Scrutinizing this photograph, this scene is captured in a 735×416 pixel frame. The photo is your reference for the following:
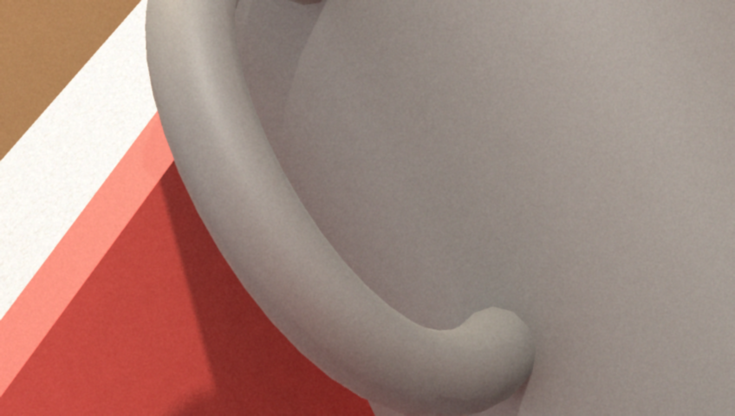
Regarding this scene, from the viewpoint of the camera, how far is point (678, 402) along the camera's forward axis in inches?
9.10

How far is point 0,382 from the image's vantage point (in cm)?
27.9

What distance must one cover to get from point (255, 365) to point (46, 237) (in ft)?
0.827

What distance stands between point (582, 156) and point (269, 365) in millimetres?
91

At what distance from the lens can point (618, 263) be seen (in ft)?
0.766

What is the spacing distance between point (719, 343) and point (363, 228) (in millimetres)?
46

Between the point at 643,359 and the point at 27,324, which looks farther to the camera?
the point at 27,324

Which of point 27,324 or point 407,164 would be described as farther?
point 27,324

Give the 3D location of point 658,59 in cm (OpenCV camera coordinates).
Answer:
(3.4, -1.7, 23.7)

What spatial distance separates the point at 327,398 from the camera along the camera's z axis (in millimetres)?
321

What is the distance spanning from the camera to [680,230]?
0.765 feet

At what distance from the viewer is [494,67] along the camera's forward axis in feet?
0.780

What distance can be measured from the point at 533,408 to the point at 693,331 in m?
0.021

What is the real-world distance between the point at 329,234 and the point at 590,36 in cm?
4.2

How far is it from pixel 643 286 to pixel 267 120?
0.055 m

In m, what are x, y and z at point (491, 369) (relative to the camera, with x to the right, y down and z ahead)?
(0.014, 0.018, 0.228)

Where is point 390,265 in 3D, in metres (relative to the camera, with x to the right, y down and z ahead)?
(0.003, 0.007, 0.247)

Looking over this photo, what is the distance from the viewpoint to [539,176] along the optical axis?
23.6cm

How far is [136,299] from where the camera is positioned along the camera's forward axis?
293 mm

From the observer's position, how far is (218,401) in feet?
1.000
